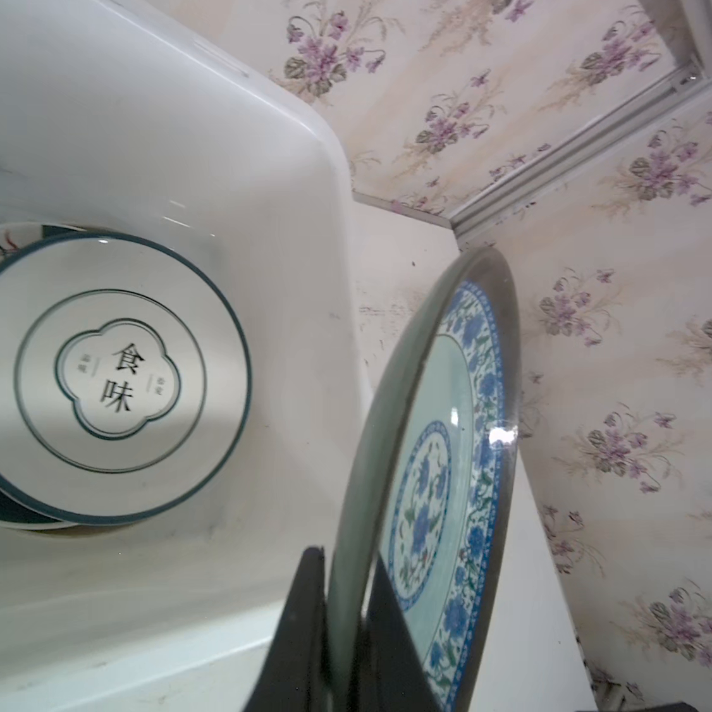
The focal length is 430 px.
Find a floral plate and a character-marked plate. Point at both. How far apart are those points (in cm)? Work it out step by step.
Floral plate: pixel (441, 429), depth ≈ 17.0 cm
Character-marked plate: pixel (100, 357), depth ≈ 29.0 cm
Offset in the image plane ≈ 20.6 cm
Depth offset = 29.0 - 17.0 = 12.0 cm
Total distance = √(offset in the image plane² + depth offset²) = √(20.6² + 12.0²) = 23.8 cm
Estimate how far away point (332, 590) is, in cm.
7.4
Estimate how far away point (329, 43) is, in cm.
41.8
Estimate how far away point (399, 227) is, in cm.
63.9
